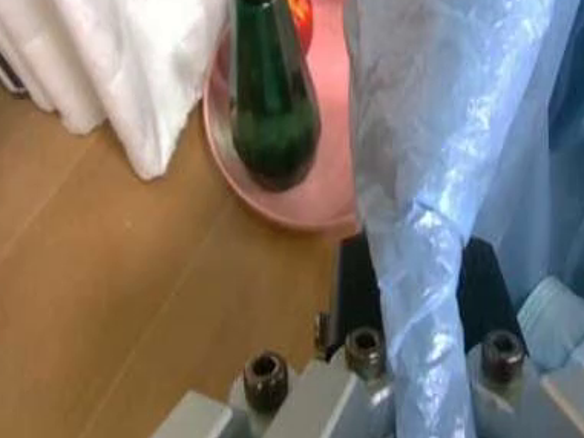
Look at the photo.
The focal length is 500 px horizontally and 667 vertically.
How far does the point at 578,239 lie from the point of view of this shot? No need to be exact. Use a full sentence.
The estimated depth of the point at 578,239 from the camera is 9 inches.
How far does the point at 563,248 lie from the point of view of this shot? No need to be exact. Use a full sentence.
The estimated depth of the point at 563,248 from the camera is 9 inches.
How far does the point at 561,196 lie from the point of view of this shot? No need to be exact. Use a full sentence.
The estimated depth of the point at 561,196 from the camera is 9 inches.
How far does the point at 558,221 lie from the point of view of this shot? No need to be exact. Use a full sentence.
The estimated depth of the point at 558,221 from the camera is 9 inches.
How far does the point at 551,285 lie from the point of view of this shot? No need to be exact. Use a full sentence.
The estimated depth of the point at 551,285 from the camera is 9 inches.
